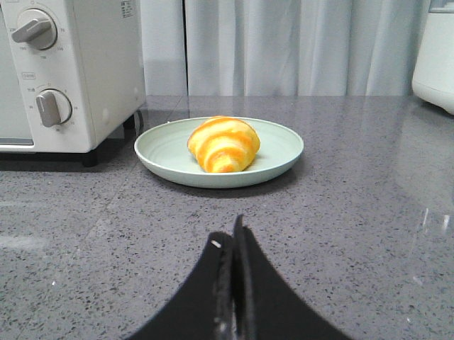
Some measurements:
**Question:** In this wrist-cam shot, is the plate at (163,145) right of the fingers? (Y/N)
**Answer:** N

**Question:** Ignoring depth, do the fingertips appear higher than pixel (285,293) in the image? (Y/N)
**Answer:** Y

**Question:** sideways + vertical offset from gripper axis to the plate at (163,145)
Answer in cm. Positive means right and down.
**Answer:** [-8.4, 6.7]

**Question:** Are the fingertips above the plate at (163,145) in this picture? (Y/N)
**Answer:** N

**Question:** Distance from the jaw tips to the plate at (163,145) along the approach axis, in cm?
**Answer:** 32.9

